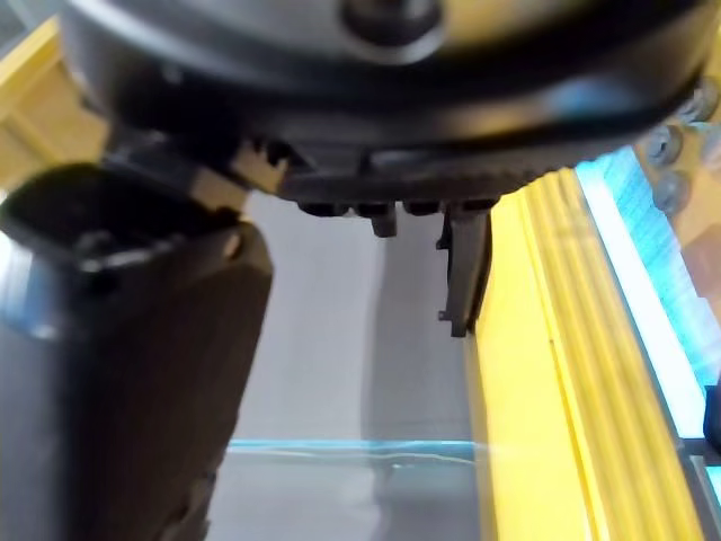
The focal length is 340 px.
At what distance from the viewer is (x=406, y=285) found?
26.72 inches

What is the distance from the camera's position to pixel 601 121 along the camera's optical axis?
0.052m

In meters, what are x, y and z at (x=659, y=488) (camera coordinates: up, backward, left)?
(-0.090, -0.144, -0.124)

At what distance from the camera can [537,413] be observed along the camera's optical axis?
0.697ft

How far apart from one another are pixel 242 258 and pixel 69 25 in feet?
0.130

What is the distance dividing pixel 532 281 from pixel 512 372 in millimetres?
103

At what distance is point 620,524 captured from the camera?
14.5cm

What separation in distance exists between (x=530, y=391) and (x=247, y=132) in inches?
9.30

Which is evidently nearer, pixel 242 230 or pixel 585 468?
pixel 242 230

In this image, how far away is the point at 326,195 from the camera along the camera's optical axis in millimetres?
76

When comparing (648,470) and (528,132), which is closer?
(528,132)

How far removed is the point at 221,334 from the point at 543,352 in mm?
191

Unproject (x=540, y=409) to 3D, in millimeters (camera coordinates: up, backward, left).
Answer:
(-80, -207, -103)

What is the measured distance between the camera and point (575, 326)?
0.186 m

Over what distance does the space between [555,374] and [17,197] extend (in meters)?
0.217

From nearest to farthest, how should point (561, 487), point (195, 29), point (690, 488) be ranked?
point (195, 29), point (690, 488), point (561, 487)

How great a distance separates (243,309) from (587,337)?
0.182 meters

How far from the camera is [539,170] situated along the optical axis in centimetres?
6.1

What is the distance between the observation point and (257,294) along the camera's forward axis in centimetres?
7.0

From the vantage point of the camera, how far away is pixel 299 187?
0.239 feet

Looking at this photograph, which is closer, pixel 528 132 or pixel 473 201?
pixel 528 132

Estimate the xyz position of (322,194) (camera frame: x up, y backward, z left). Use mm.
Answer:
(18, -75, 10)

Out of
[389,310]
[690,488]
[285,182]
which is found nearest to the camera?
[285,182]
